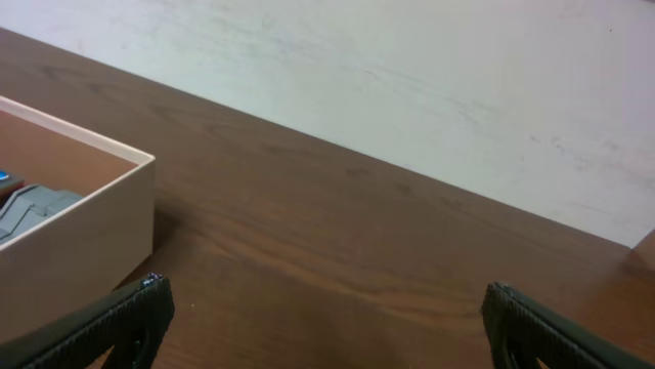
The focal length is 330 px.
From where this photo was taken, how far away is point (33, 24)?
approx. 61.1 centimeters

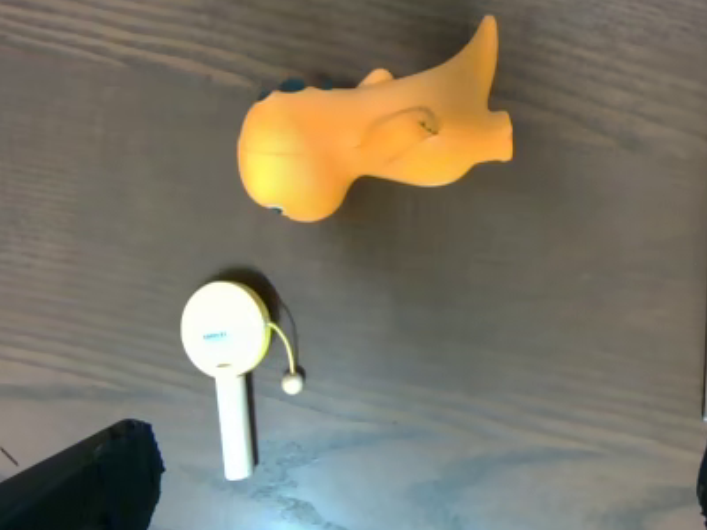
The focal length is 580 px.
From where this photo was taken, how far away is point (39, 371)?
approx. 32.9 centimeters

